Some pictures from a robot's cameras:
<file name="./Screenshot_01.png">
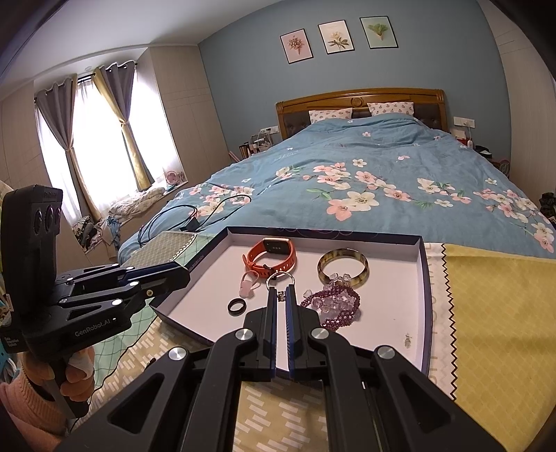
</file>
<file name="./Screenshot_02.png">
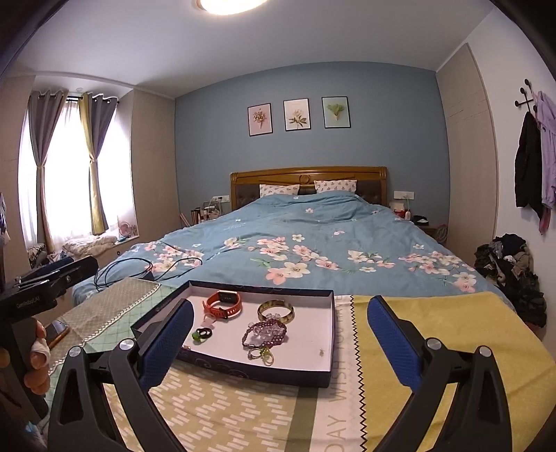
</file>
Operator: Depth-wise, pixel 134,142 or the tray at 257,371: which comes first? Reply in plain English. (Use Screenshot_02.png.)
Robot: Between pixel 134,142 and the tray at 257,371, the one more in the foreground is the tray at 257,371.
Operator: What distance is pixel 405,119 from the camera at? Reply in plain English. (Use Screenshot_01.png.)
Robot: Pixel 405,119 lies at roughly 4.3 ft from the camera.
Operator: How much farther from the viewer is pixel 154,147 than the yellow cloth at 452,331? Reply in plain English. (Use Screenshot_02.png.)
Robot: Behind the yellow cloth at 452,331, at a greater camera distance, sits pixel 154,147, by 6.7 ft.
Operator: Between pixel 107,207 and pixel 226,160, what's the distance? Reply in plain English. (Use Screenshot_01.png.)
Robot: The estimated distance from pixel 226,160 to pixel 107,207 is 5.6 ft.
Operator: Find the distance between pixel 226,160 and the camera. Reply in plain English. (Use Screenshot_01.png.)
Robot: Pixel 226,160 appears at a camera distance of 9.1 ft.
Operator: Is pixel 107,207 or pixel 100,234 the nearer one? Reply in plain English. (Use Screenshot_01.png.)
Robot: Of the two, pixel 107,207 and pixel 100,234, the one nearest the camera is pixel 100,234.
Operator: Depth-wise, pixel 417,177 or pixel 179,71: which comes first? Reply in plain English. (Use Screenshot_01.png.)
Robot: Measured from the camera, the closer of pixel 417,177 and pixel 179,71 is pixel 417,177.
